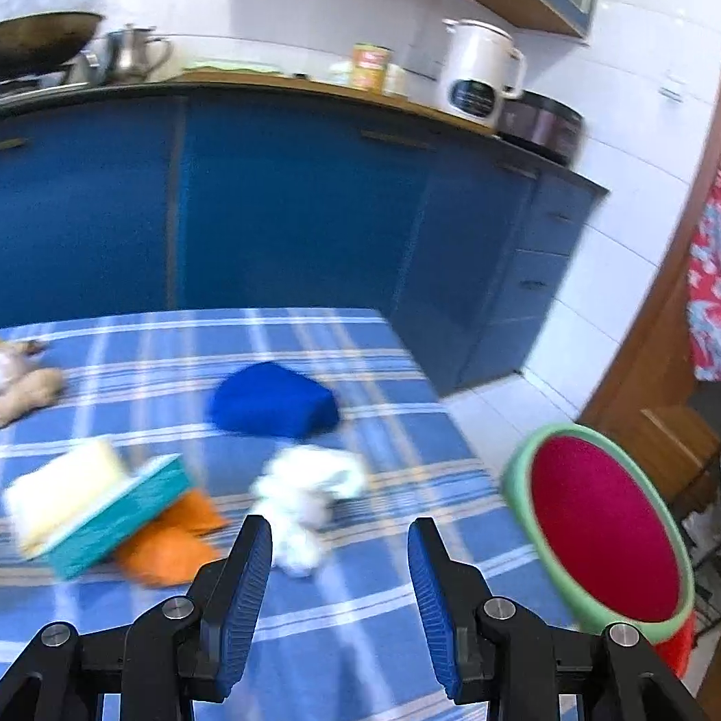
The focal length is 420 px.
**Question:** Say which is nearer to the lens: the folded blue cloth at pixel (275, 402) or the checked table at pixel (340, 642).
**Answer:** The checked table

**Question:** In this image, is the folded blue cloth at pixel (275, 402) narrower than 4 inches? Write 1 for yes and 0 for no.
**Answer:** 1

**Question:** How far is the teal tissue box at pixel (100, 505) from where the picture was taken?
**Answer:** Approximately 7.0 inches

**Question:** how long is the folded blue cloth at pixel (275, 402)
**Answer:** Approximately 3.6 inches

**Question:** What depth would a depth sensor at the camera report for the crumpled white tissue at pixel (309, 498)?
**Answer:** Approximately 9.0 inches

